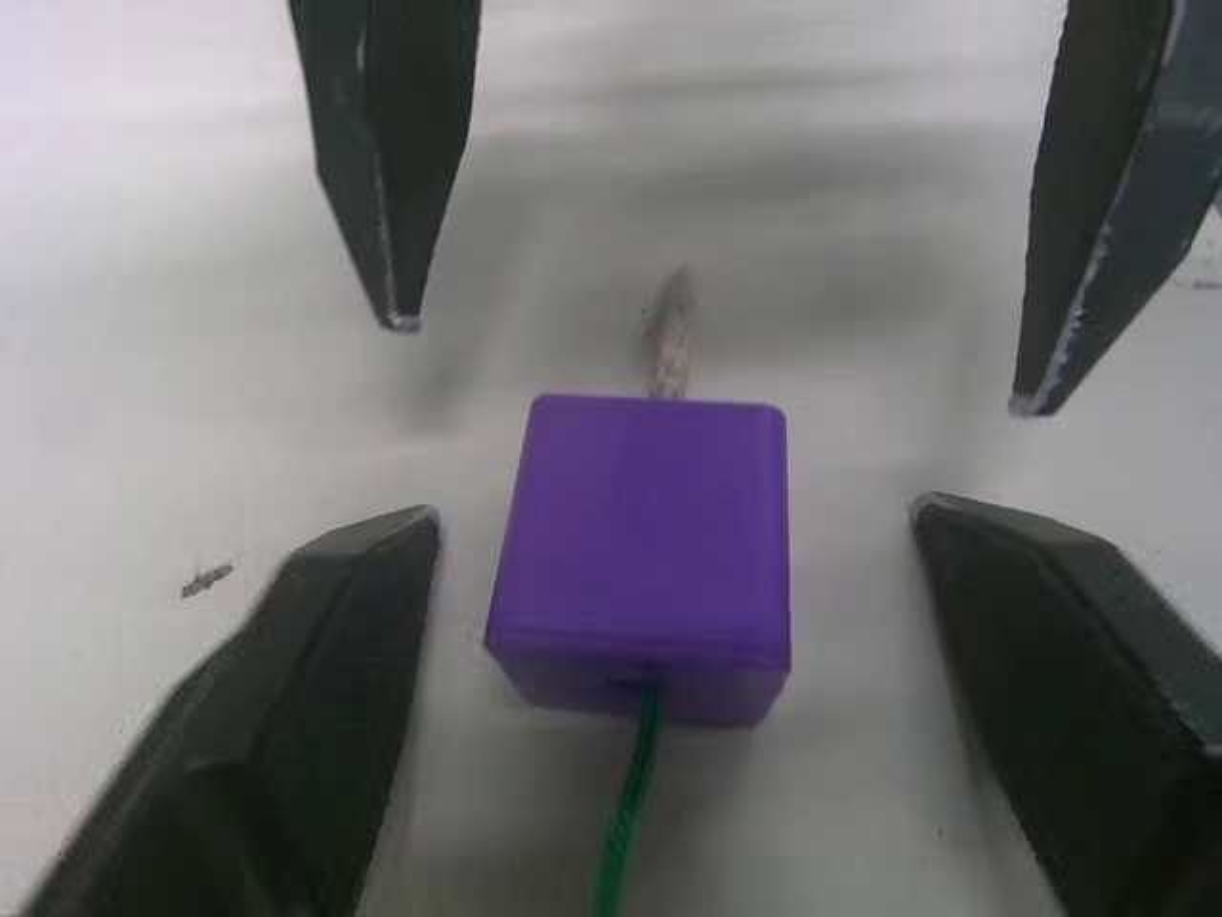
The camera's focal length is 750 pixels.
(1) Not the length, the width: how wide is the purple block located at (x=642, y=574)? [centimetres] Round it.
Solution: 3 cm or so.
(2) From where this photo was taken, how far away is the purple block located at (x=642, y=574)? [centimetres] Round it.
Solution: About 8 cm from the camera.
